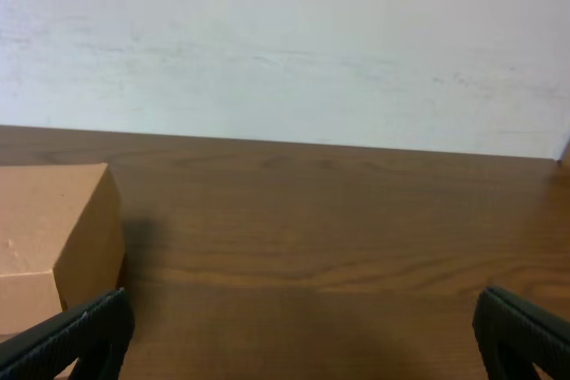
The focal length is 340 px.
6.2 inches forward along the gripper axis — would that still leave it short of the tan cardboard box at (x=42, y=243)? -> No.
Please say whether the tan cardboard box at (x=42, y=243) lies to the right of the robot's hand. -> No.
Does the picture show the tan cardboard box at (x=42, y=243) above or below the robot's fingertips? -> Above.
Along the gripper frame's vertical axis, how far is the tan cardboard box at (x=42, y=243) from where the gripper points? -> Down 1.6 inches.
